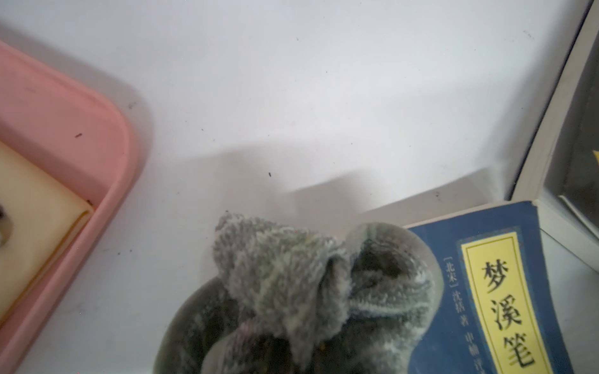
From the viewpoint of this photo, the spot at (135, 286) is 106 mm away.
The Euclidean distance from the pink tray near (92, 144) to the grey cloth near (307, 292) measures 131 mm.
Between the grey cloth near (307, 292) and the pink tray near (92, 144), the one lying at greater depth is the pink tray.
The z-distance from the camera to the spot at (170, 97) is 125 mm.
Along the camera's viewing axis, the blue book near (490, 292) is 116 mm out.
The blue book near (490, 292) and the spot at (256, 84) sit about 172 mm from each other.
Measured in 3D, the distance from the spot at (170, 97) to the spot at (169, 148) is 30 mm.
